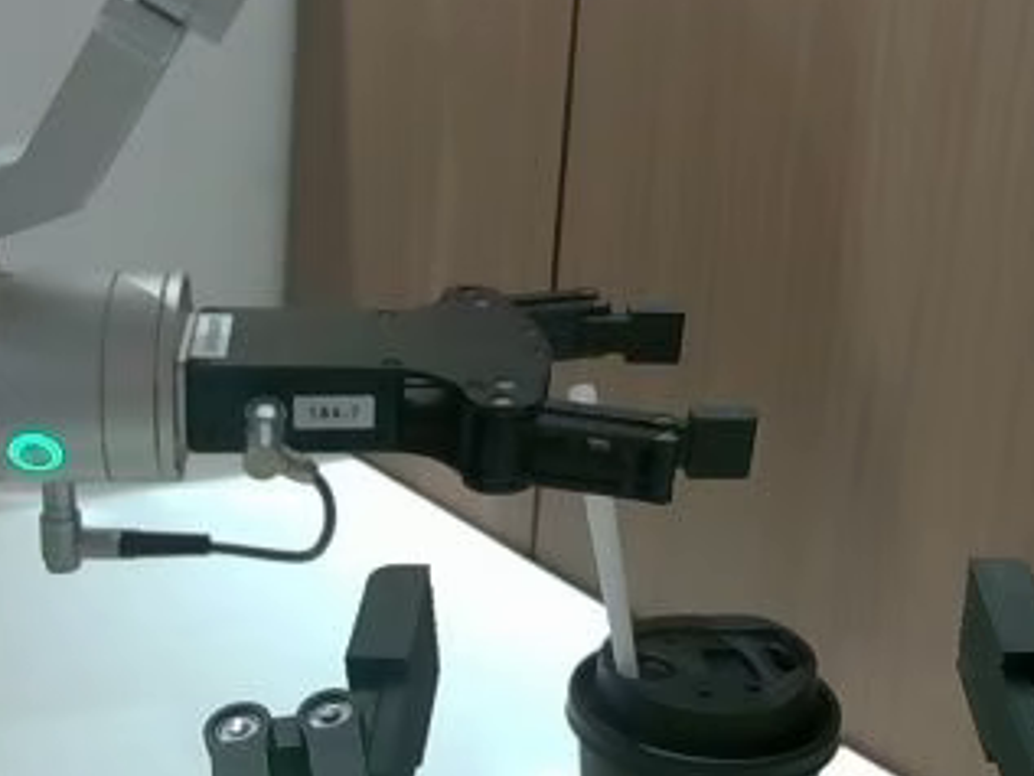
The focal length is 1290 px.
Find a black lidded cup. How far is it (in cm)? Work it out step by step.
Position in the image: (702, 754)
Opposite edges: (576, 738), (840, 724)
Apparent size = √((840 - 576)² + (738 - 724)²) = 264 px
Real size ≈ 8.4 cm
Depth = focal length × real size / apparent size = 1290 × 8.4 / 264 = 41.0 cm
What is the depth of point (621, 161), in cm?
69.8
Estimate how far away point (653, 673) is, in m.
0.41
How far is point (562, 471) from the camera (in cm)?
33.1
